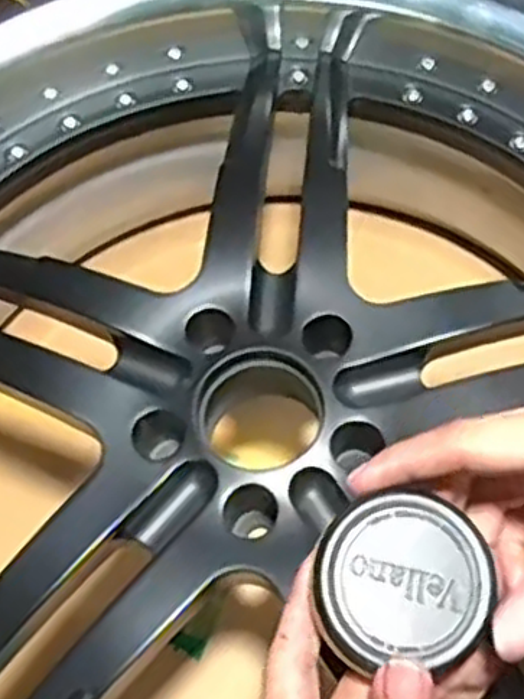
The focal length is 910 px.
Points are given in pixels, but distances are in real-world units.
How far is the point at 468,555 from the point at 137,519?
0.217m

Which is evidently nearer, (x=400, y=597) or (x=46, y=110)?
(x=400, y=597)

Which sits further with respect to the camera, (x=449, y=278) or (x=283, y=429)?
(x=449, y=278)

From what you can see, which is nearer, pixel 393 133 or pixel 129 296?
pixel 129 296

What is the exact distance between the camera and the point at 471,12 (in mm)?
566

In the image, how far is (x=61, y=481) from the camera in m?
0.697

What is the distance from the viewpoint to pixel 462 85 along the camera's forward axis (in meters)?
0.626

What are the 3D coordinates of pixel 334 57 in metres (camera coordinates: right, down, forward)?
(0.051, -0.204, 0.626)

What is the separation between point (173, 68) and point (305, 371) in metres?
0.268

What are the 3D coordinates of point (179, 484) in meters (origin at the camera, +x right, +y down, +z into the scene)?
(-0.044, 0.072, 0.494)

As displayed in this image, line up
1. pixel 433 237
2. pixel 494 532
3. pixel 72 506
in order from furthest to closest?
1. pixel 433 237
2. pixel 72 506
3. pixel 494 532

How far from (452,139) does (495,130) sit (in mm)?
32

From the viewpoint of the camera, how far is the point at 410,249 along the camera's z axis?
2.576 feet

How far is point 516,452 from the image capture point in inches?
12.48

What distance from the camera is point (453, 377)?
0.516m

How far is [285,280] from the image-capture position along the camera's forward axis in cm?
55.1

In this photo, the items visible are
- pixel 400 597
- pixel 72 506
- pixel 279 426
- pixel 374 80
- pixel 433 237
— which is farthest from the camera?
pixel 433 237

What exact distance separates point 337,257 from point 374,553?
238mm

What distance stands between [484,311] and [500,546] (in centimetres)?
19.0

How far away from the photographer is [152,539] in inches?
19.36

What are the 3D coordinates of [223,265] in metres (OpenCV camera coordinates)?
(-0.023, -0.051, 0.543)

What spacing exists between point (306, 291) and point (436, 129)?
183 mm

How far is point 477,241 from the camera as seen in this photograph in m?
0.746
